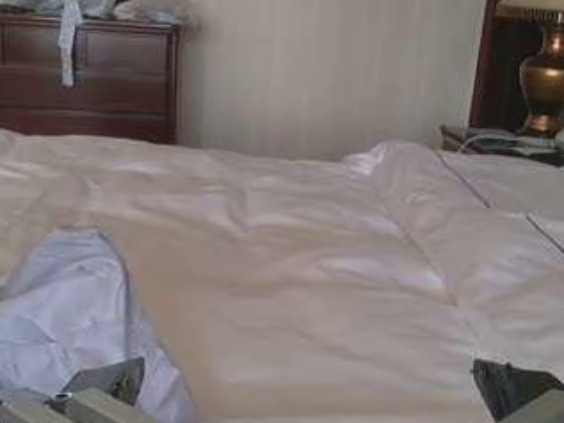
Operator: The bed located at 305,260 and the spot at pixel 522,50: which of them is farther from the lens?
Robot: the spot at pixel 522,50
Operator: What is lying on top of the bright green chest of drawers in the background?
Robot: The chest of drawers is dark reddish-brown rather than bright green, and some pale fabric items lie on top of it.
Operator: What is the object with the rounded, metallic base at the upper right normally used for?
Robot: It is a lamp, which is normally used to light a room.
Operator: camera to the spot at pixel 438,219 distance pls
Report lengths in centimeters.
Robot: 114 cm
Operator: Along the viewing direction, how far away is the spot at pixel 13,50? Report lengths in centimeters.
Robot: 306 cm
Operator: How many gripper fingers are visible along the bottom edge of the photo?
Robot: Two gripper fingers
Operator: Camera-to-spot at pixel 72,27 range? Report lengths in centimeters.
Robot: 301 cm
